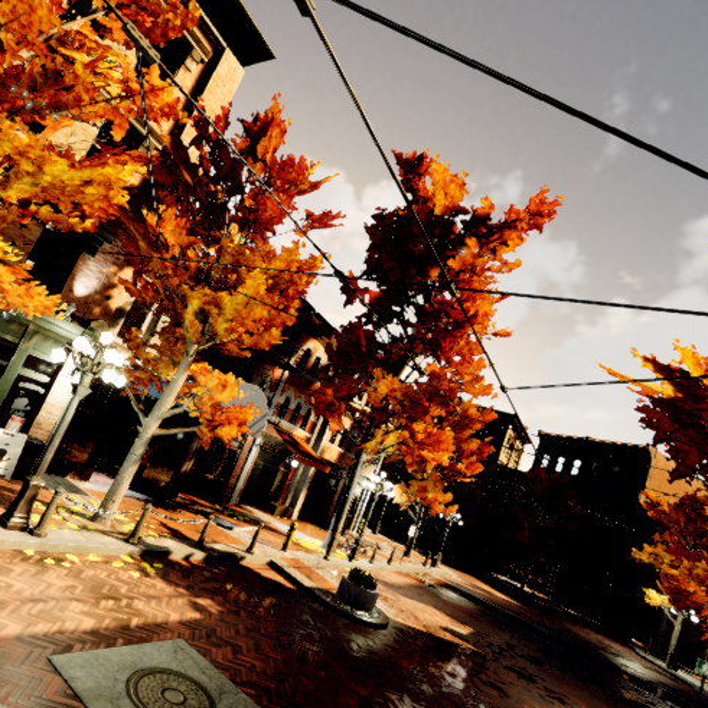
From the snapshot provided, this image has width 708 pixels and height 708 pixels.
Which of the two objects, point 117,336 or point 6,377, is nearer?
point 6,377

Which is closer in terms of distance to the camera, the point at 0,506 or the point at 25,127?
the point at 25,127

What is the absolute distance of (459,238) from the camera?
1904 cm

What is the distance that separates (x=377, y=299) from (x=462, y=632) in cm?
1368

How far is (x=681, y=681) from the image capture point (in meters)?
23.8

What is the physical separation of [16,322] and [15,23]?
676 centimetres

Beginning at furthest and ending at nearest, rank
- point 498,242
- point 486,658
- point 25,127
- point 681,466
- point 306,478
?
point 306,478, point 498,242, point 681,466, point 486,658, point 25,127

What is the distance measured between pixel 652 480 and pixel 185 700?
4298 cm

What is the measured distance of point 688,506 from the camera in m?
29.5

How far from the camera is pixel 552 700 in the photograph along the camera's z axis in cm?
1124

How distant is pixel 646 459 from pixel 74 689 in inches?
1732

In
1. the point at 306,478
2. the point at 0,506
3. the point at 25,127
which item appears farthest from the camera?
the point at 306,478

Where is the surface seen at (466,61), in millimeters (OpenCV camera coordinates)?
(526, -1399, 2349)

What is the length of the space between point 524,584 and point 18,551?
1603 inches

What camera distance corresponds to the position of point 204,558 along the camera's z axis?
10.4m

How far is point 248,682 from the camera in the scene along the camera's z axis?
5.96m

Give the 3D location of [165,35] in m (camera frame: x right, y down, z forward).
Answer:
(-3.55, -5.91, 8.61)

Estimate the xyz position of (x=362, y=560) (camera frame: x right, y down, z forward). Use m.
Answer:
(0.30, 8.68, 19.02)

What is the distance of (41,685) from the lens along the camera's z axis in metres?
4.19

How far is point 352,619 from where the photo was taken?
1055cm

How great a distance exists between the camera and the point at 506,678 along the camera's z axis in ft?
37.4

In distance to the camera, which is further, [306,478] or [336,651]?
[306,478]

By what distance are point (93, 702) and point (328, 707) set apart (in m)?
3.34
